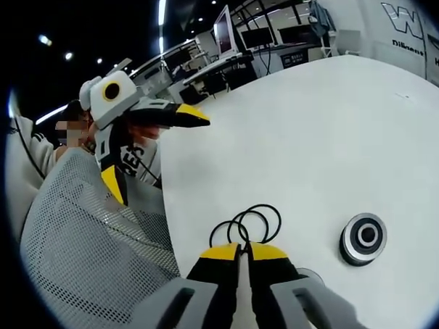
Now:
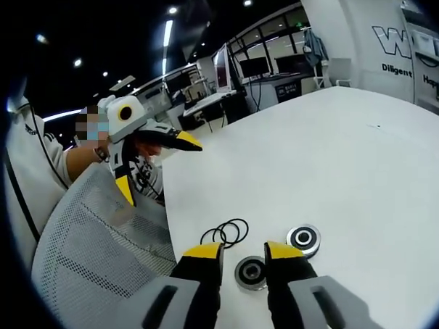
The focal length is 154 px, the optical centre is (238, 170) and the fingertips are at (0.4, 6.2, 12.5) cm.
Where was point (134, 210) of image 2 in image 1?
[125, 207]
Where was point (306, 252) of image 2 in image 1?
[371, 258]
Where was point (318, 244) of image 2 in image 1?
[383, 245]
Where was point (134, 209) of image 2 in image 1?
[125, 207]
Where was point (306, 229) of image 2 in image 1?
[370, 221]
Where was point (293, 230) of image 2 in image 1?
[353, 223]
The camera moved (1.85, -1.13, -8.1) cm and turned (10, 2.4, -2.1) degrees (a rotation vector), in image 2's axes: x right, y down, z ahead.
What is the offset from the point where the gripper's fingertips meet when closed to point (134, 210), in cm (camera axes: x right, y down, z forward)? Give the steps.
Same point in image 1: (125, 207)
Lens distortion: too large to triangulate
Depth: about 23.6 cm
Right of the camera: about -19.7 cm
Down from the camera: about 7.5 cm
Offset = (right, down, depth) - fingertips = (-19.7, 7.5, 23.6) - (0.4, 6.2, 12.5) = (-20.1, 1.3, 11.1) cm
Would the fingertips close on that exact spot? no
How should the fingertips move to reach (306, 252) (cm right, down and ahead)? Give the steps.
Same point in image 1: (371, 258)
Lens distortion: too large to triangulate
Depth: about 14.1 cm
Right of the camera: about 7.6 cm
Down from the camera: about 9.1 cm
Offset = (right, down, depth) - fingertips = (7.6, 9.1, 14.1) - (0.4, 6.2, 12.5) = (7.2, 2.9, 1.6) cm
Would the fingertips close on that exact spot? no
